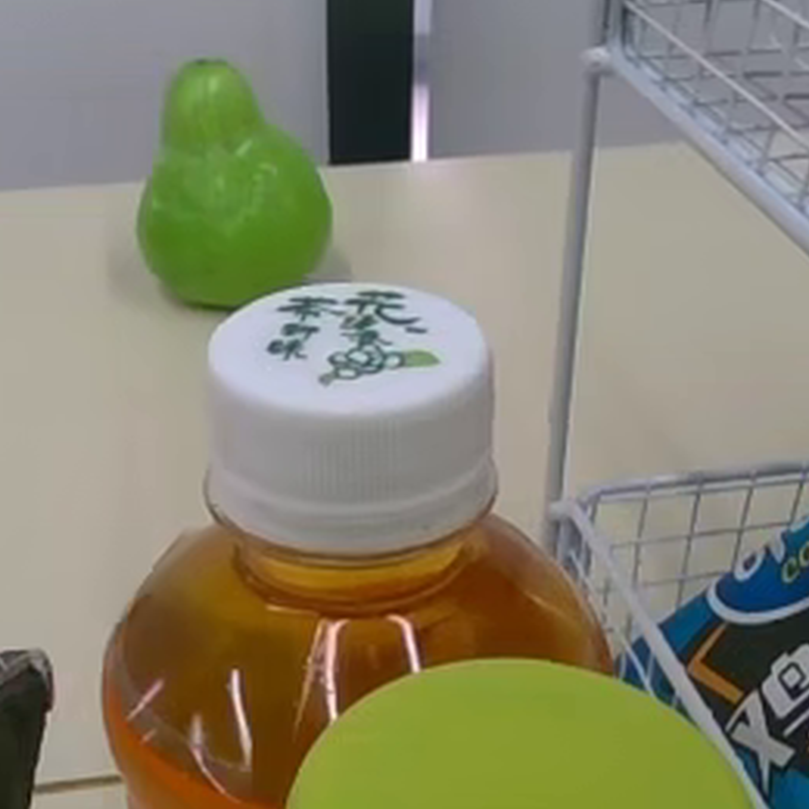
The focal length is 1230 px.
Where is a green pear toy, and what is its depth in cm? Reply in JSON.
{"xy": [231, 197], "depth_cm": 44.5}
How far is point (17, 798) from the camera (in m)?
0.09
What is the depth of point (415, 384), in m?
0.12
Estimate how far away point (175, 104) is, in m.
0.45
